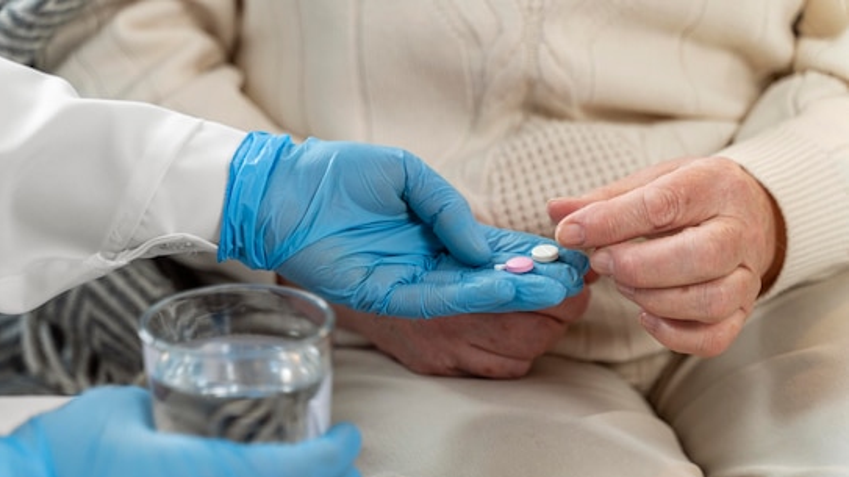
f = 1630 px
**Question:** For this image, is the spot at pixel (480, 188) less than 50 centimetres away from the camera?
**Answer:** no

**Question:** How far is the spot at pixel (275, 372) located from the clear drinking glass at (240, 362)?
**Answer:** around 15 millimetres

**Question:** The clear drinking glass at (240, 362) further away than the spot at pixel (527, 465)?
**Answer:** no

